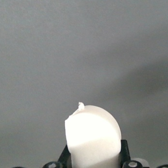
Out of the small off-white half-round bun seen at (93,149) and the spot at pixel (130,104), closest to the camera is the small off-white half-round bun seen at (93,149).
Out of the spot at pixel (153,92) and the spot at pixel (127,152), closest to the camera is the spot at pixel (127,152).
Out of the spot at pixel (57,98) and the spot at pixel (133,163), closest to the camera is the spot at pixel (133,163).
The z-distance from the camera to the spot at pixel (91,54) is 38.4cm.
